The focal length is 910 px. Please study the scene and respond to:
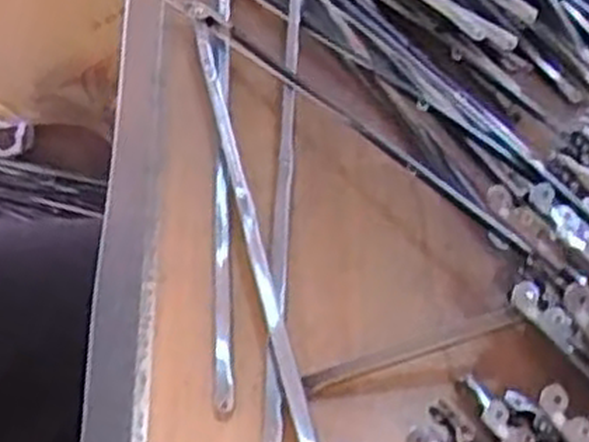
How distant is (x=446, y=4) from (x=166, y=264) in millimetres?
143

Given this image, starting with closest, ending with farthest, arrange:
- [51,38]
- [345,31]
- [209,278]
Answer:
[209,278], [345,31], [51,38]

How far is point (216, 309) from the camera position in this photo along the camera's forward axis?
0.259m

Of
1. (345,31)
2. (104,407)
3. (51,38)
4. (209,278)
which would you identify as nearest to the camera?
(104,407)

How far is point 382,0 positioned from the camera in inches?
13.31

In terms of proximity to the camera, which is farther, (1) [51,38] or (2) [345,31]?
(1) [51,38]

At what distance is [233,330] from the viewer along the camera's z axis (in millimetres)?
254

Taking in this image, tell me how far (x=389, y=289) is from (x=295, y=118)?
0.069m

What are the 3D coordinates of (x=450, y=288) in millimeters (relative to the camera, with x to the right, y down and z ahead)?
(46, 20, 267)

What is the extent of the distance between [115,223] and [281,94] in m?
0.072

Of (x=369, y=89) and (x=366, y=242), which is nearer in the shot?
(x=366, y=242)

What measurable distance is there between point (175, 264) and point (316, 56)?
0.102m

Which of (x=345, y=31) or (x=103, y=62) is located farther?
(x=103, y=62)

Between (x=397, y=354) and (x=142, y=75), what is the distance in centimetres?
14.2

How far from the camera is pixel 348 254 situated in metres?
0.278

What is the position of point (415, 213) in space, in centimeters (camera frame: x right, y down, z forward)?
(3.8, -0.2, 28.3)

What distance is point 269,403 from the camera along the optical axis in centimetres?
23.7

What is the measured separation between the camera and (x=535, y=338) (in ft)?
0.826

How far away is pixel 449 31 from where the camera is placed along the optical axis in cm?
32.4

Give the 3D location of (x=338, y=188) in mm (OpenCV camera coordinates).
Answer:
(14, -10, 289)

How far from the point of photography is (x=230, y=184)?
279 mm

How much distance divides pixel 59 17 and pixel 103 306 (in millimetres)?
792

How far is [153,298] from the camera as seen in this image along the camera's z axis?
26.2 cm
